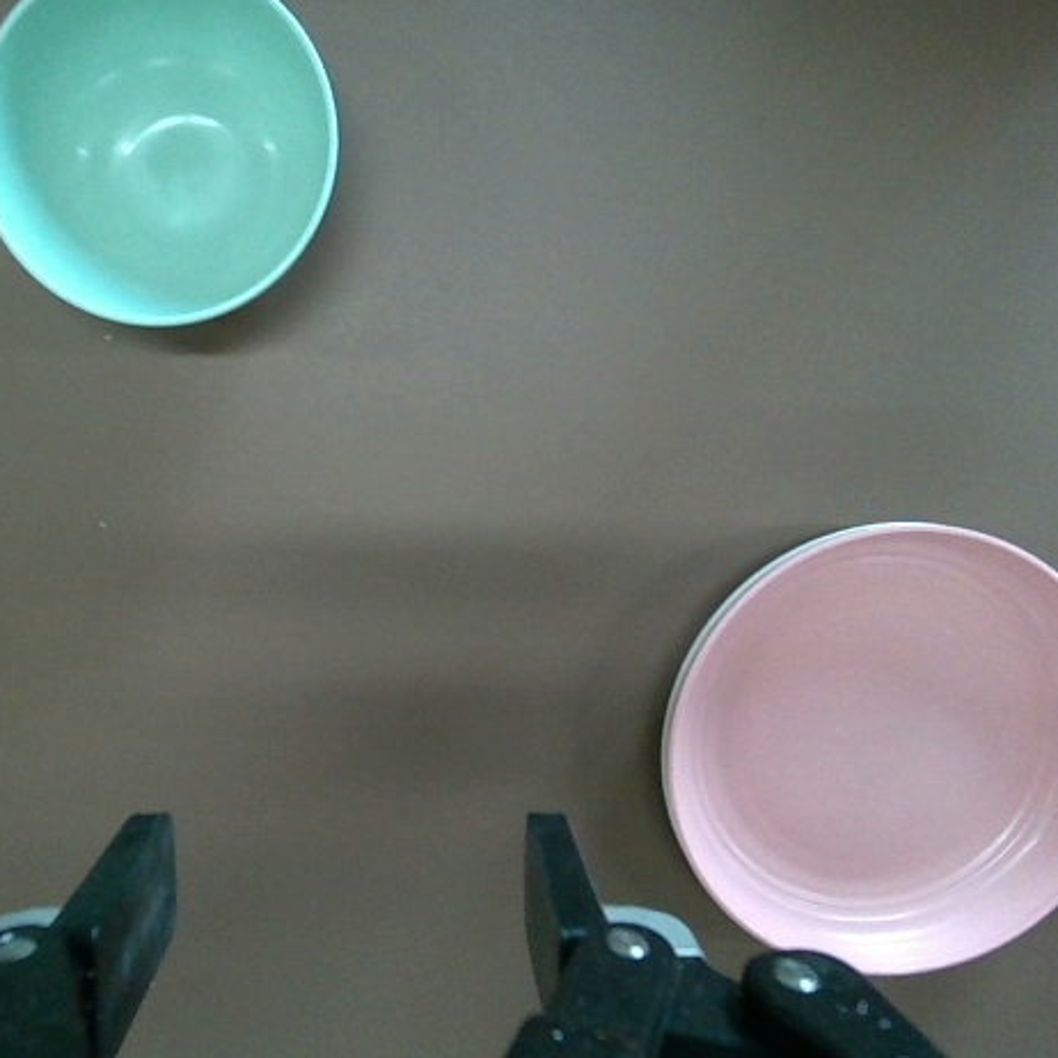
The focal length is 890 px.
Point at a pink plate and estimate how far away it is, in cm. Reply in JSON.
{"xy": [896, 724], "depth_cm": 39.6}
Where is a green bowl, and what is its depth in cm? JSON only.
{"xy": [154, 136], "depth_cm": 36.3}
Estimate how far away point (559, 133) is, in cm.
37.1
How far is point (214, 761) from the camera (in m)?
0.406
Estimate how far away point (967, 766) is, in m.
0.397
